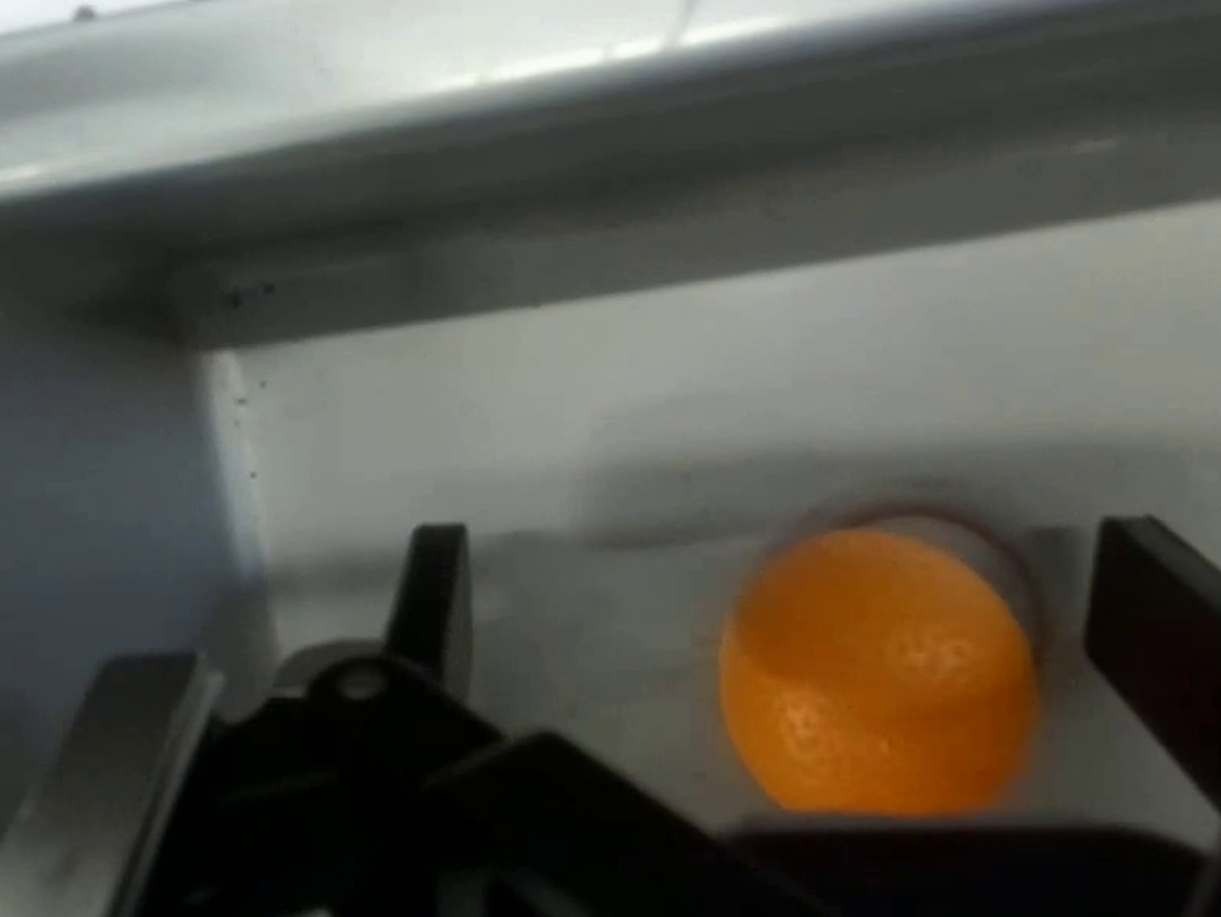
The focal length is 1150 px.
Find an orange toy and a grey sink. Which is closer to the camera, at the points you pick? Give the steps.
Orange toy: at (876, 672), depth ≈ 14.5 cm
Grey sink: at (339, 79), depth ≈ 10.7 cm
Compare the depths: 10.7 < 14.5
Closer to the camera: grey sink
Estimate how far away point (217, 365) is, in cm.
18.6
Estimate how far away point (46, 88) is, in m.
0.111
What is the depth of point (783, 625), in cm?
15.2
